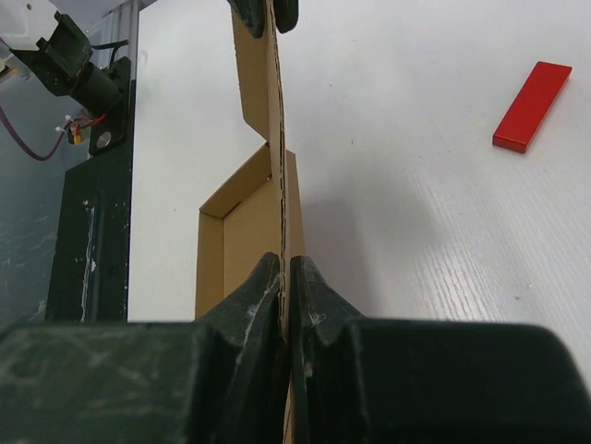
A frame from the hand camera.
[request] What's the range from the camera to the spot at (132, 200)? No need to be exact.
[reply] 0.49 m
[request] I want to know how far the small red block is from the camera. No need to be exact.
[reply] 0.31 m
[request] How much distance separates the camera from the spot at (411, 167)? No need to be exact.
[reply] 0.35 m
